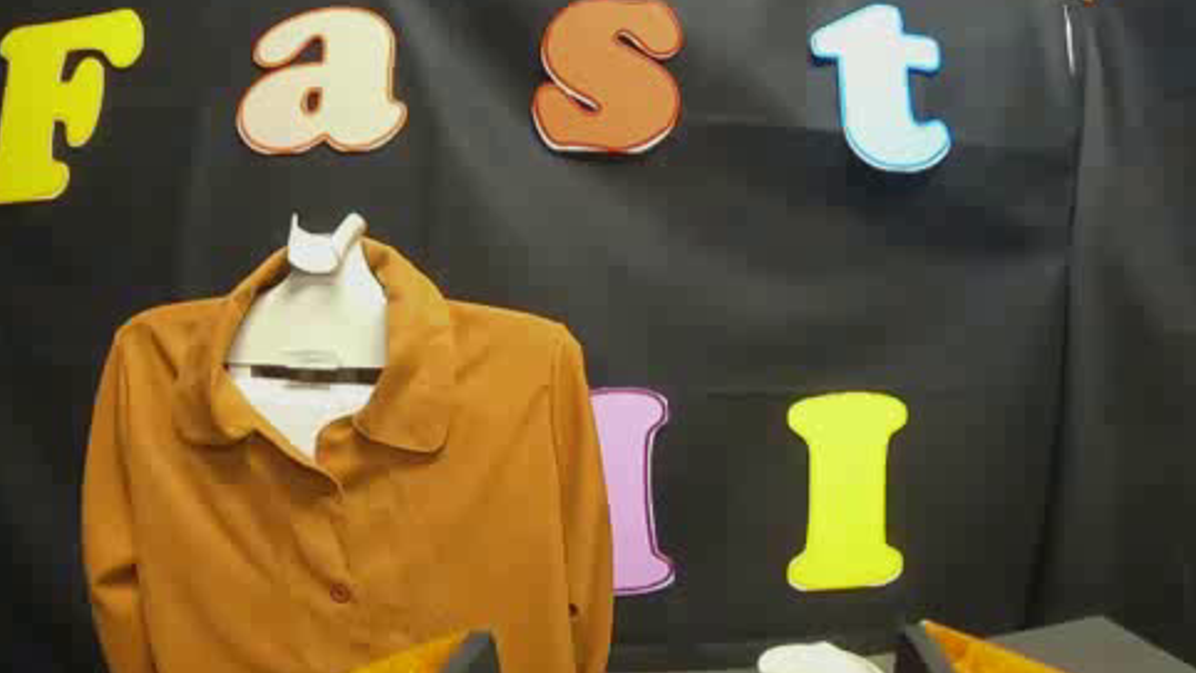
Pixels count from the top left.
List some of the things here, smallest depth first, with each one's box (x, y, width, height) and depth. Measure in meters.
yellow letter: [236, 7, 173, 147], 0.935 m
purple letter: [591, 390, 84, 206], 0.990 m
yellow letter: [787, 392, 121, 202], 1.049 m

